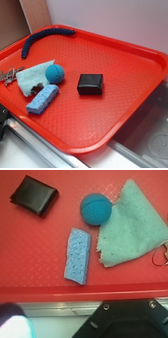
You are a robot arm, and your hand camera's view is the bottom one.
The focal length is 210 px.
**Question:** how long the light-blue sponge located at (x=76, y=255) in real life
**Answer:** 6.6 cm

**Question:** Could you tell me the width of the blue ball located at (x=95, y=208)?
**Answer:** 3.7 cm

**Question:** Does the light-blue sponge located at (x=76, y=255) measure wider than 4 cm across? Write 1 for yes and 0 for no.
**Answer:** 0

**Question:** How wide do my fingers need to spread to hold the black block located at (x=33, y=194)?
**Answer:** 4.9 cm

